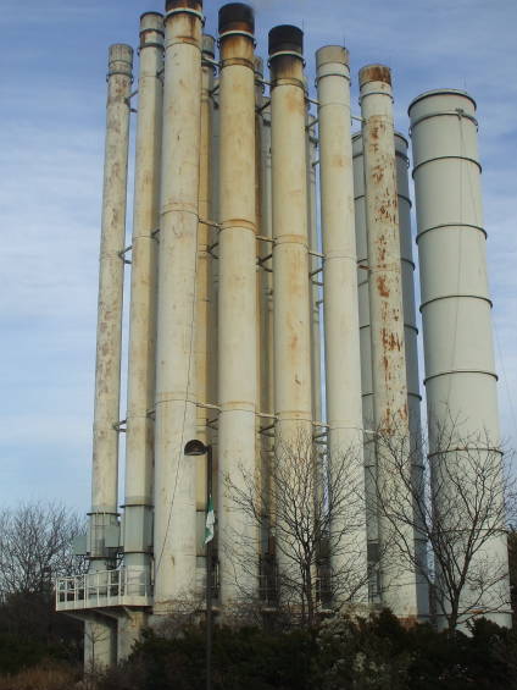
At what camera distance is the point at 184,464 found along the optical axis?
34.0 m

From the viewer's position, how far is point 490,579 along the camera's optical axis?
33.4 meters

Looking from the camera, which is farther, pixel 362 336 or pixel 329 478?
pixel 362 336

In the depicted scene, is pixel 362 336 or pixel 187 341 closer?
pixel 187 341

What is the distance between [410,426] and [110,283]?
1413cm

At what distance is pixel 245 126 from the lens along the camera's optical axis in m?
38.0

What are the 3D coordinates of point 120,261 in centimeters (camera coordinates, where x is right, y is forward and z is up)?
(-569, 4101, 340)

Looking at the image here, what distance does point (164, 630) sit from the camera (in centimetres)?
3136

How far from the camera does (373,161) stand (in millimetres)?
42334

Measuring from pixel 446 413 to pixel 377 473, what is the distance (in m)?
3.42

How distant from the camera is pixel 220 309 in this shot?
3637 cm

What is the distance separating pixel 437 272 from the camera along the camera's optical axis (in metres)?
38.4

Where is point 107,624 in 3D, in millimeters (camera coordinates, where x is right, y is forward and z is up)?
(-5584, 36488, -10351)

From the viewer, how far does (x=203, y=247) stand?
39992 mm

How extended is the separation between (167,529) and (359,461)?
7550mm

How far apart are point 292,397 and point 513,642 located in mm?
19351

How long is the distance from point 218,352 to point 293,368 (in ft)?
9.33

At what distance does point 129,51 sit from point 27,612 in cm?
2855

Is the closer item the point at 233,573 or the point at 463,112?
the point at 233,573

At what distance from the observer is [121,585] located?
34657 mm

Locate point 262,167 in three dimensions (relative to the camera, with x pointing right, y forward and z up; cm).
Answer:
(19, 4356, 773)
